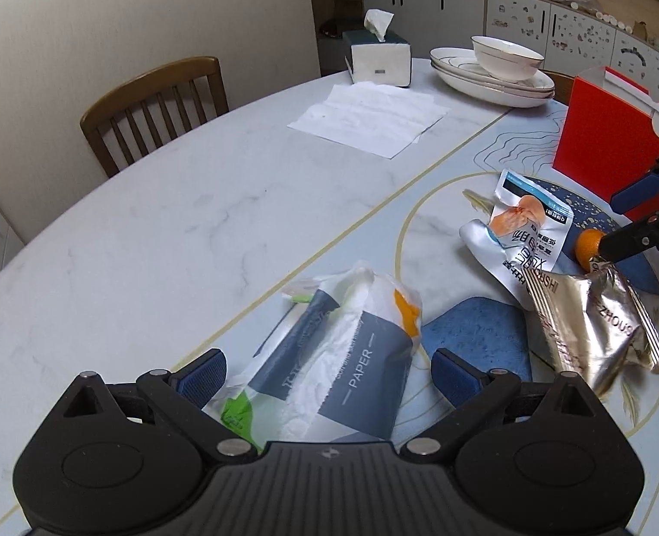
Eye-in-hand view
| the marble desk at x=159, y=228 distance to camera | 10.2 in |
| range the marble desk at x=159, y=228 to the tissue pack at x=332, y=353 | 8.6 in |
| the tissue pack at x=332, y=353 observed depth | 4.6 in |
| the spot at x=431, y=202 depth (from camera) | 9.7 in |
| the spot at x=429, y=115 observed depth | 13.7 in |
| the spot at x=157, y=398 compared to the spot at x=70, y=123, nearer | the spot at x=157, y=398 |
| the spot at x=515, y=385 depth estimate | 3.2 in |
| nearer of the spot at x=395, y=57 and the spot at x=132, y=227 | the spot at x=132, y=227 |
